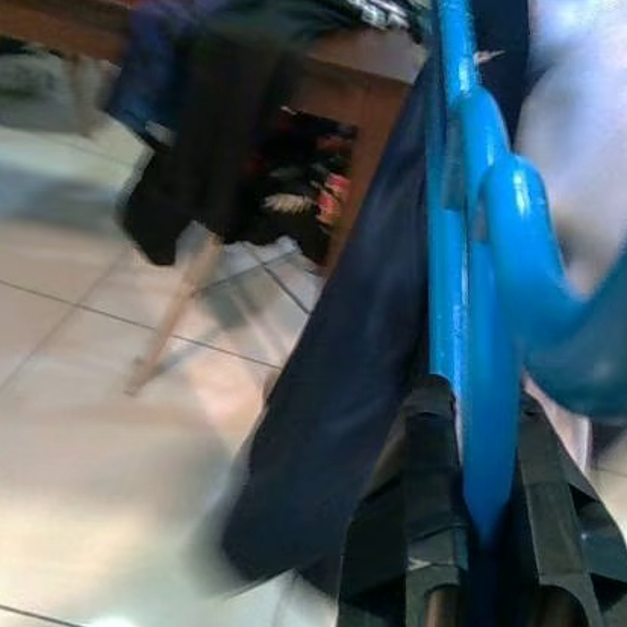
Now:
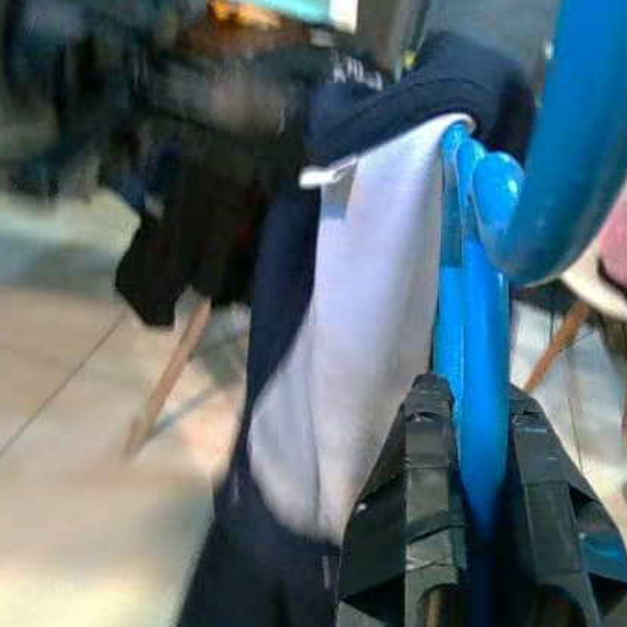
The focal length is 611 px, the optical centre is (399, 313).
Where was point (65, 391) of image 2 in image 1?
[68, 328]
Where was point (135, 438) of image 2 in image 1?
[139, 376]
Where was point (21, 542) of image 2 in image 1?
[26, 475]
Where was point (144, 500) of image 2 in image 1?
[148, 438]
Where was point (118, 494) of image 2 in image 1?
[122, 431]
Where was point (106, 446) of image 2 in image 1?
[110, 383]
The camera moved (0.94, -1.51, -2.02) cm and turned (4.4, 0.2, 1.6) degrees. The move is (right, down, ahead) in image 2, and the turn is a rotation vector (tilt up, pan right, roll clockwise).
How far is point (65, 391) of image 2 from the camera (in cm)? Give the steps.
In image 1: (68, 328)
Lens distortion: small
Corrected for the turn = (68, 328) rotated by (-4.4, -0.2, -1.6) degrees = (65, 385)
Shift in y = 385 - 391 = -6 px, too small to triangulate
Depth ~ 111.0 cm
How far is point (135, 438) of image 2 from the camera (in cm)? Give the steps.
In image 1: (139, 376)
Lens distortion: small
Corrected for the turn = (139, 376) rotated by (-4.4, -0.2, -1.6) degrees = (136, 431)
Shift in y = 431 - 438 = -7 px, too small to triangulate
Depth ~ 102.6 cm
